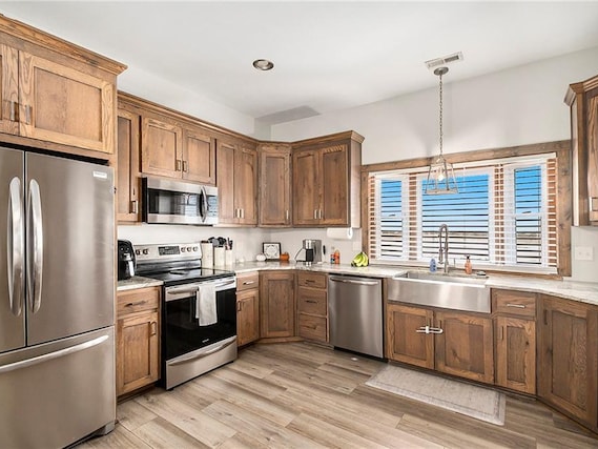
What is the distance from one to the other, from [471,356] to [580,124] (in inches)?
80.4

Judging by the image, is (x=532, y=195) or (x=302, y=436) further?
(x=532, y=195)

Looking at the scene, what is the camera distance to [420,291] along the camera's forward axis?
291 centimetres

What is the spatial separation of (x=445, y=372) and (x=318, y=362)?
1184mm

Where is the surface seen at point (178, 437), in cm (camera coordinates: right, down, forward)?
(-79, 139, 209)

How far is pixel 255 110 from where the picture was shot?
4.20m

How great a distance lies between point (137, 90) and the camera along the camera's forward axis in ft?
10.4

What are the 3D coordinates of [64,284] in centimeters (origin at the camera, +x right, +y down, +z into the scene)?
(-141, 36, 195)

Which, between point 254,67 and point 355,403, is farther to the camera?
point 254,67

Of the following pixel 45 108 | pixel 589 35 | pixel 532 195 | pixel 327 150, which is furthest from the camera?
pixel 327 150

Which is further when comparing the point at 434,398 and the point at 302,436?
the point at 434,398

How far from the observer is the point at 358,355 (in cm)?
334

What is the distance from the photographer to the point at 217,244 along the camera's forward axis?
3825 millimetres

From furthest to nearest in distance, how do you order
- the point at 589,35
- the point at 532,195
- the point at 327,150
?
the point at 327,150 > the point at 532,195 > the point at 589,35

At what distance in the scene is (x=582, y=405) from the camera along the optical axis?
2052 millimetres

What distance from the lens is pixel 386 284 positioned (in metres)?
3.13

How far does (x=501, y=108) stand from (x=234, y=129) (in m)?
3.06

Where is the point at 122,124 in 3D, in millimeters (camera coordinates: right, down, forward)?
(-1526, -866, 2796)

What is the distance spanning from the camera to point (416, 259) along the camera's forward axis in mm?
3613

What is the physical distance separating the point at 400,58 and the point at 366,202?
1633mm

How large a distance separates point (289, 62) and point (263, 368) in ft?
9.55

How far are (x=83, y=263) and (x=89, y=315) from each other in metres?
0.35

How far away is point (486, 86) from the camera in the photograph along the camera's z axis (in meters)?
3.12
